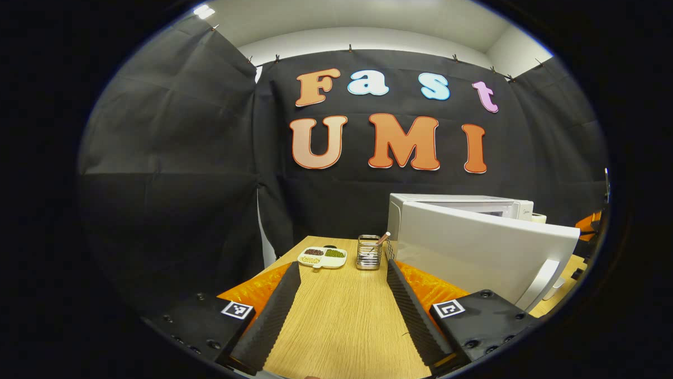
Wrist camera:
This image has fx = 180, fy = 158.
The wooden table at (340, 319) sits 0.275m from the camera.
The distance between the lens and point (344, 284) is 0.428m.
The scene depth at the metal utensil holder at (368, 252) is 0.565m.
